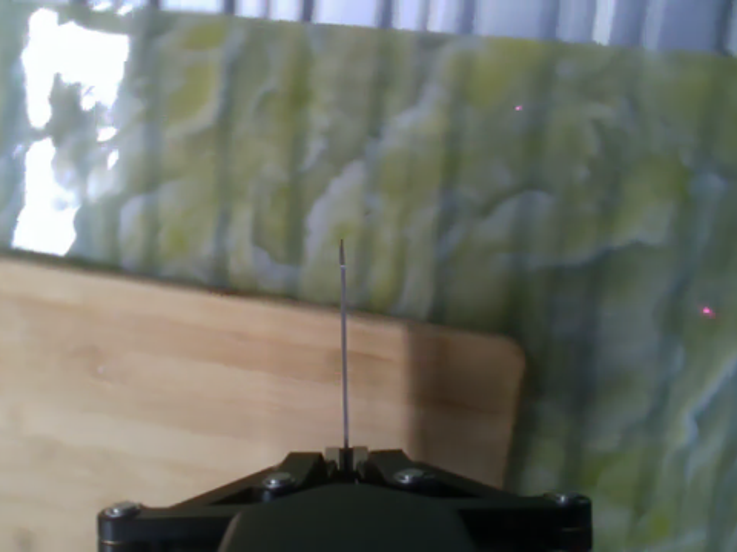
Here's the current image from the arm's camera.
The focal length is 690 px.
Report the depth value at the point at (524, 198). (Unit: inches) Approx. 14 in
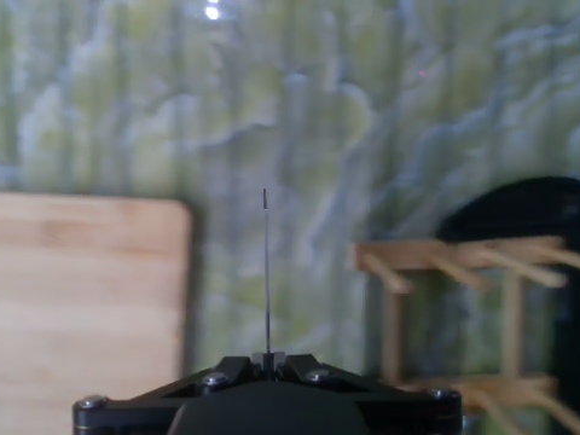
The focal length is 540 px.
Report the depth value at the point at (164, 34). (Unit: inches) Approx. 15 in
